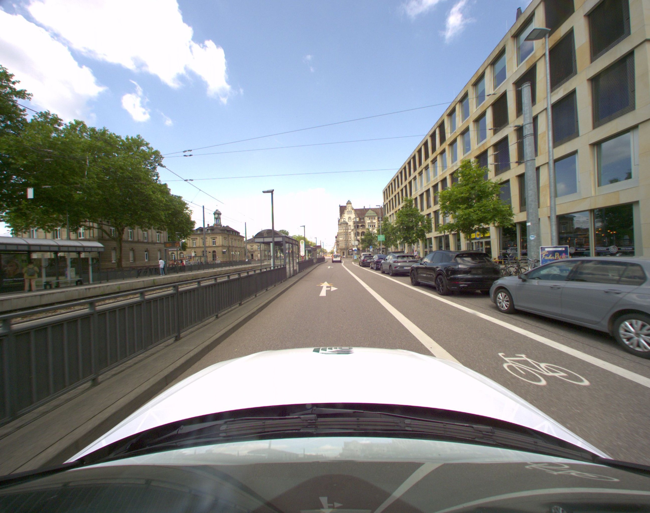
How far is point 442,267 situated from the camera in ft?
29.5

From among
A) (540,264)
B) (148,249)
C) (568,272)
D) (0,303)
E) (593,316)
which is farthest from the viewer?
(148,249)

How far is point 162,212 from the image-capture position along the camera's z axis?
29.8 metres

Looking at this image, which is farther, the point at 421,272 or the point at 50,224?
the point at 50,224

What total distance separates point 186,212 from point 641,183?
4270 cm

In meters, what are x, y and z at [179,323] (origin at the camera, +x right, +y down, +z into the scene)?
(-2.56, 1.14, 4.14)

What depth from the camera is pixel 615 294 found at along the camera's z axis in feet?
12.5

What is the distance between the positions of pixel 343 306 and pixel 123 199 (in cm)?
3461

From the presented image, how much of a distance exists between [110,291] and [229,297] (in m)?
13.6

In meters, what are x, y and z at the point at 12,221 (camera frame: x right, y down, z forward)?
(-34.29, -3.57, 26.28)

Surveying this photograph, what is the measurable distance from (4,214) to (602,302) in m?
39.0

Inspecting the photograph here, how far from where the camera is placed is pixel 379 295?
29.2ft

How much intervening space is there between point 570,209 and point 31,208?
144ft

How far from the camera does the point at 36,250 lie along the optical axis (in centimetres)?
1316

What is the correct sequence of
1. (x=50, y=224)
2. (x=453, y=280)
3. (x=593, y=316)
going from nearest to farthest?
(x=593, y=316)
(x=453, y=280)
(x=50, y=224)

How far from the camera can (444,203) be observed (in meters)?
15.3

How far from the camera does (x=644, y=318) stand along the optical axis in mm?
3501

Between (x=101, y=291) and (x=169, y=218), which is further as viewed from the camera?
(x=169, y=218)

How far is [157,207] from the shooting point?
29.6 m

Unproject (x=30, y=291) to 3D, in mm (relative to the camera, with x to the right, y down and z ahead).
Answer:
(-16476, 2007, 13390)

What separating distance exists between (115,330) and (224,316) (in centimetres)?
280

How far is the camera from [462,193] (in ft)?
48.3

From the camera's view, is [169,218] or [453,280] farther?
[169,218]
